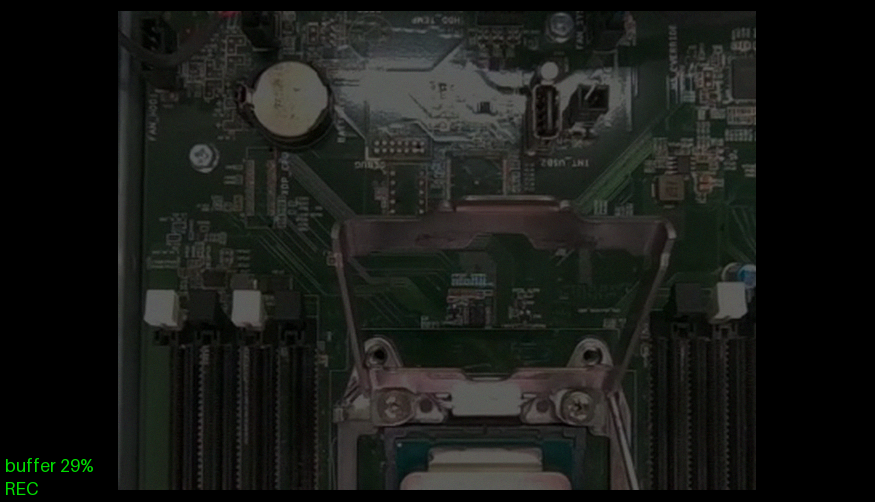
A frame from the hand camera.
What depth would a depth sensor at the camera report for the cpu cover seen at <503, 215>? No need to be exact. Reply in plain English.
17 cm.
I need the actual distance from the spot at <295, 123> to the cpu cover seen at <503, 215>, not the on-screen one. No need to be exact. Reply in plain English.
About 6 cm, straight-line.
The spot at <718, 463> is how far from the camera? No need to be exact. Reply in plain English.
16 cm, roughly.
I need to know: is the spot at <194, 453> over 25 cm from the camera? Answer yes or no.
No.
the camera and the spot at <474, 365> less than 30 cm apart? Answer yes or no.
Yes.
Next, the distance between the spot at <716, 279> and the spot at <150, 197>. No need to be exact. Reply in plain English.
About 15 cm.
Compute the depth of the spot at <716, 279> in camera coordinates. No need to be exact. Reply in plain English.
The depth is 17 cm.
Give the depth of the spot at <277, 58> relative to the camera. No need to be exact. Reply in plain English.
Its depth is about 17 cm.
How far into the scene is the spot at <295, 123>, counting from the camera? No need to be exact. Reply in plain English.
About 16 cm from the camera.
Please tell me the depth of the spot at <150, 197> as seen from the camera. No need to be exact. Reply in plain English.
It's roughly 17 cm from the lens.
